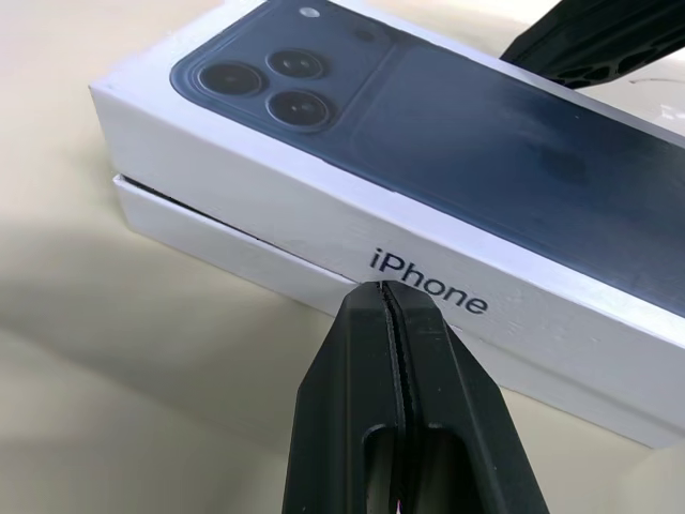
the white box near (215,229) depth (from camera)	0.103m
point-to-point distance the spot at (517,70)–the white box near (215,229)	0.112m
depth of the spot at (404,382)	0.062m
the spot at (412,80) minus the spot at (424,281) depth	0.027m
the spot at (350,209) observed depth	0.085m
the spot at (199,141) vs the spot at (593,34) nearer	The spot at (199,141)
the spot at (517,70) range from camera	0.140m
